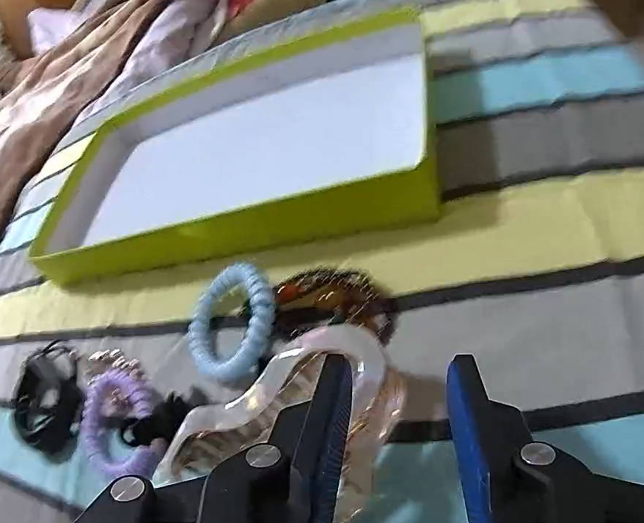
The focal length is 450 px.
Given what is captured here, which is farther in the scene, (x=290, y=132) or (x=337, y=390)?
(x=290, y=132)

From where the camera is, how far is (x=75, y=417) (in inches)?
8.45

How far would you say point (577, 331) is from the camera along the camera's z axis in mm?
136

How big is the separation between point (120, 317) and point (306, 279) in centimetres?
12.6

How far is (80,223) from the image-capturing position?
318 mm

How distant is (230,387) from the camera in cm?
18.6

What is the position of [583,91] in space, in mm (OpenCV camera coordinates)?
(134, -90, 195)

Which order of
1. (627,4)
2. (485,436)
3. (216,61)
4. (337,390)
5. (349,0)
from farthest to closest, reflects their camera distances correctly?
(627,4) > (216,61) > (349,0) > (337,390) > (485,436)

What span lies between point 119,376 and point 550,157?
0.741 ft

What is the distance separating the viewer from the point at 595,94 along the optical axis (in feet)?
0.626

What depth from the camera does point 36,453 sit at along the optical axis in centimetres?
21.5

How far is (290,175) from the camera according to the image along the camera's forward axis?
0.803ft

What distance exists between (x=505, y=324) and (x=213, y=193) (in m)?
0.185

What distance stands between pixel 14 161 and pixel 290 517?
2.917ft

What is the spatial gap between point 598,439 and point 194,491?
0.117 metres

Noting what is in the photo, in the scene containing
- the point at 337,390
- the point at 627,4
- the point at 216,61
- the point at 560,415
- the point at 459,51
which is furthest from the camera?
the point at 627,4

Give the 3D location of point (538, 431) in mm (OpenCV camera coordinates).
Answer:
(67, 55, 125)

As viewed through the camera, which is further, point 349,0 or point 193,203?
point 349,0

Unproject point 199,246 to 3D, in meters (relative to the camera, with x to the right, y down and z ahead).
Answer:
(-0.062, -0.007, 0.223)

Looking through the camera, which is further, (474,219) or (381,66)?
(381,66)

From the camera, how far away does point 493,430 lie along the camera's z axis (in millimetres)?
79

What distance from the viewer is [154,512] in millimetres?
69

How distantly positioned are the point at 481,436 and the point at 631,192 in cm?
13.8
